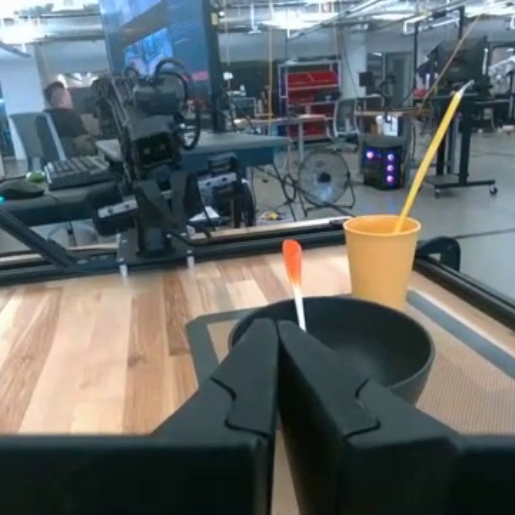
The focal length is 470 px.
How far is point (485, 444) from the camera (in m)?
0.04
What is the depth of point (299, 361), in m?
0.08
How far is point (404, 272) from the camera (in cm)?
50.3
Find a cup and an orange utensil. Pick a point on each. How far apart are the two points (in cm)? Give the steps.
Cup: pixel (381, 249), depth ≈ 48.4 cm
Orange utensil: pixel (292, 251), depth ≈ 44.2 cm
Gap across the image ≈ 9.8 cm
Depth gap = 48.4 - 44.2 = 4.2 cm
Straight-line distance = sqrt(gap across the image^2 + depth gap^2) = sqrt(9.8^2 + 4.2^2) = 10.7 cm
